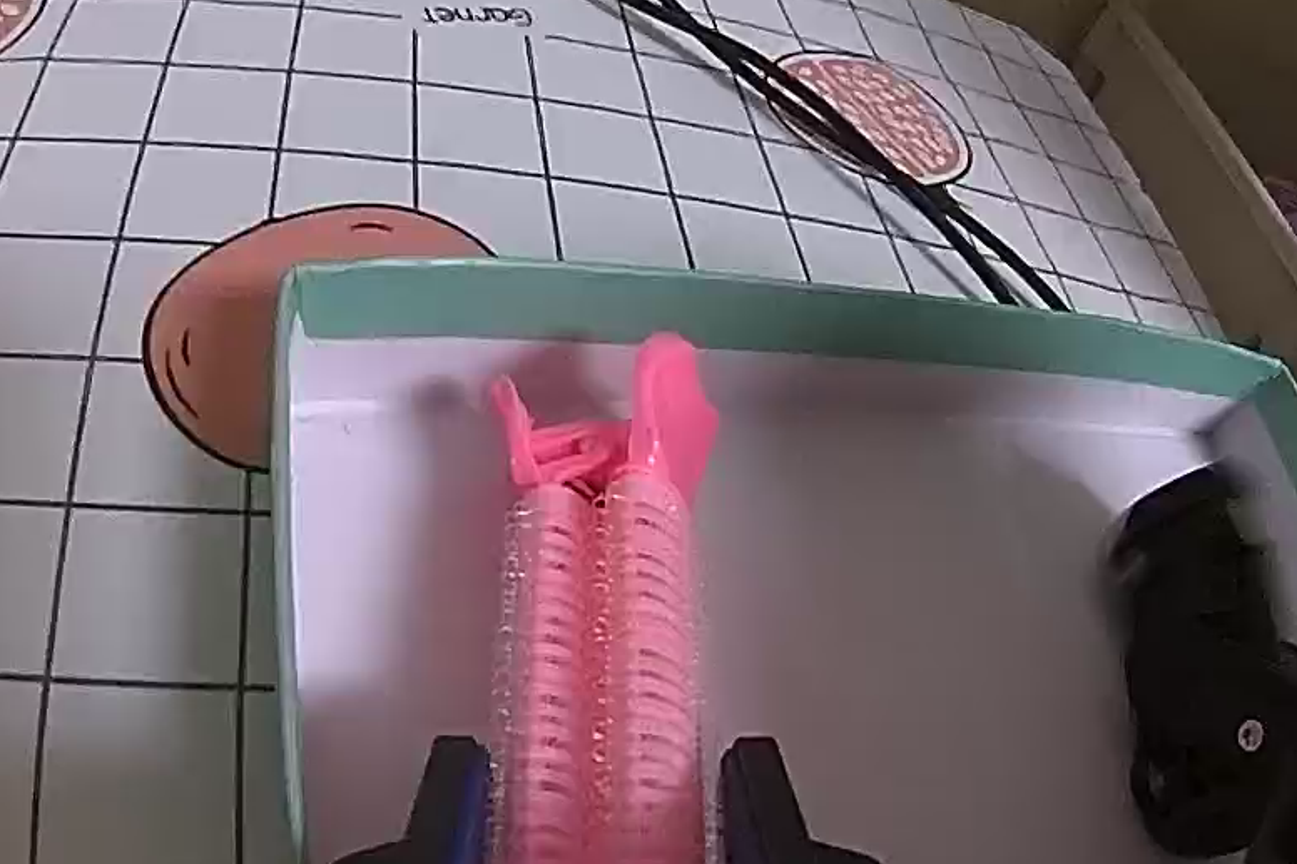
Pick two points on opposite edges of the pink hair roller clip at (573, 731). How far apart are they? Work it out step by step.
Physical span ≈ 2.4 cm
Edge pixels: (498, 731), (699, 731)
Apparent span = 699 - 498 = 201 px
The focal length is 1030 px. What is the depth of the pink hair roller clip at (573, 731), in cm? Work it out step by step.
Depth = focal length × physical span / apparent span = 1030 × 2.4 / 201 = 12.3 cm
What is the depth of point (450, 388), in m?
0.168
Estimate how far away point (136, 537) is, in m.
0.148
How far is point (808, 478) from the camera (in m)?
0.185
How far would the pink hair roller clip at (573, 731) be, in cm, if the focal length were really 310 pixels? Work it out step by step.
Depth = focal length × physical span / apparent span = 310 × 2.4 / 201 = 3.7 cm
